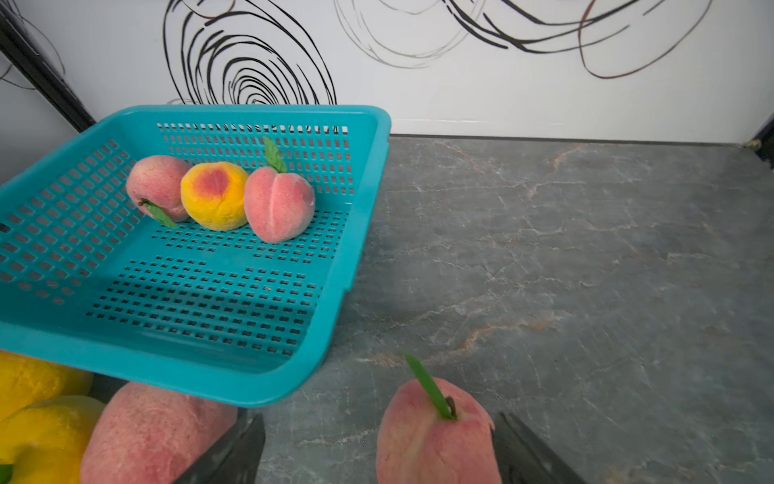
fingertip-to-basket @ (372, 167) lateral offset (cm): 0.7 left
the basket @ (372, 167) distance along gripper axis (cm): 15.9
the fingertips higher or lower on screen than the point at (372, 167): lower
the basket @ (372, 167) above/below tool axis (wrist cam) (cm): 3.9 up
